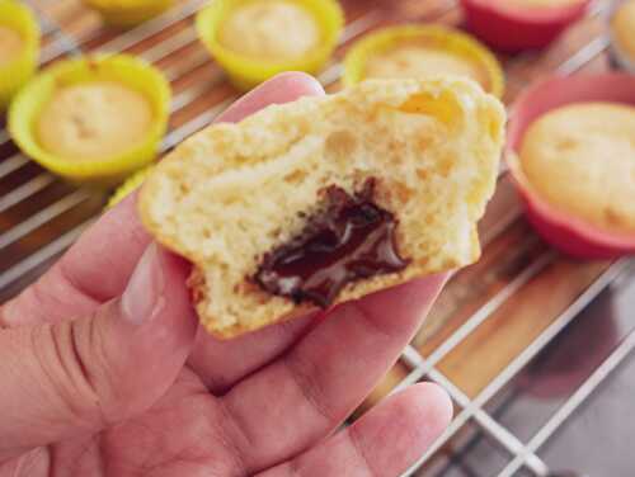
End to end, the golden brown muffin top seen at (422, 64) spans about 2 inches.
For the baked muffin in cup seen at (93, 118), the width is 3 inches.
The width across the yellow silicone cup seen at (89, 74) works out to 3 inches.
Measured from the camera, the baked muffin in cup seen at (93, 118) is 18 inches away.
